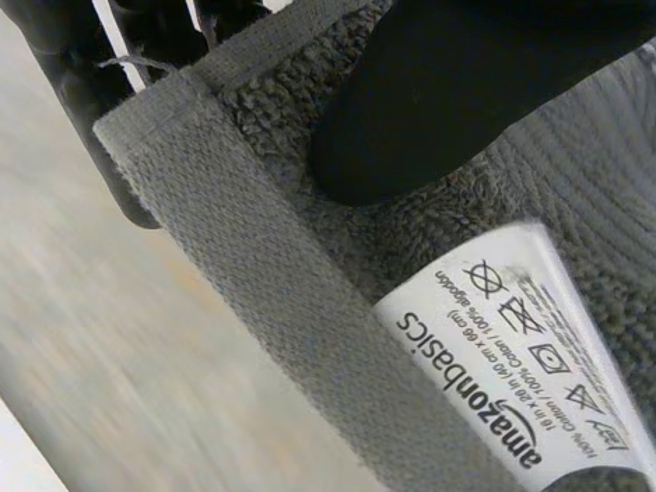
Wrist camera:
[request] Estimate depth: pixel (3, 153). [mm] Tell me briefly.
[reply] About 589 mm.
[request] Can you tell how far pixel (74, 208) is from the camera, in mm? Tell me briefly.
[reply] That's 574 mm.
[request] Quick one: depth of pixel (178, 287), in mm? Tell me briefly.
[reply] Pixel (178, 287) sits about 553 mm away.
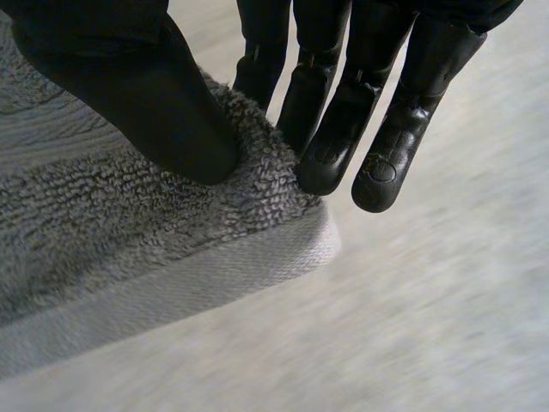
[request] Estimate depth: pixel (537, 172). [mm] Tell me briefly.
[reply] About 723 mm.
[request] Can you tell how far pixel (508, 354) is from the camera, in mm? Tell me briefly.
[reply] That's 675 mm.
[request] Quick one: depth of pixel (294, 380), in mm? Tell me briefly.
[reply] Pixel (294, 380) sits about 569 mm away.
